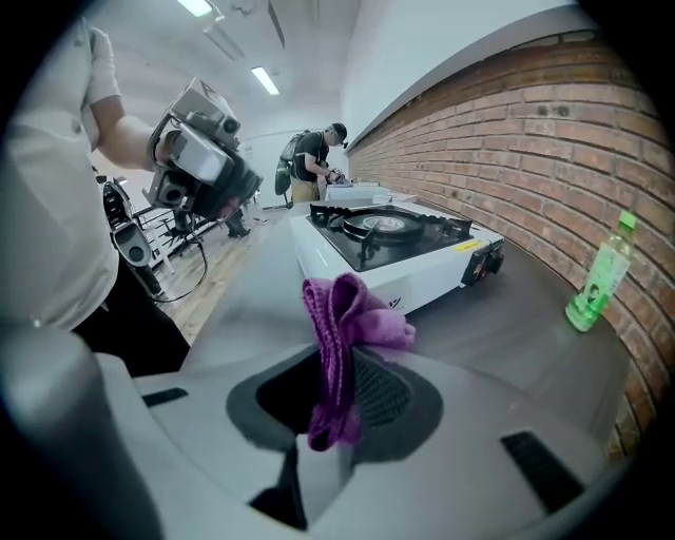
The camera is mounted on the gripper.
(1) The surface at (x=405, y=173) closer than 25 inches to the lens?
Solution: No.
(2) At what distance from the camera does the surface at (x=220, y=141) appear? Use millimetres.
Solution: 133 millimetres.
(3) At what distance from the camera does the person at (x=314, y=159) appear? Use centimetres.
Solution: 152.6 centimetres.
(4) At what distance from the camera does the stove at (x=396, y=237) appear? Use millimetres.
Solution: 193 millimetres.
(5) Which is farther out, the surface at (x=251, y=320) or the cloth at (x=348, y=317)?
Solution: The surface at (x=251, y=320).
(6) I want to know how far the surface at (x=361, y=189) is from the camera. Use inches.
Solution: 58.0 inches.
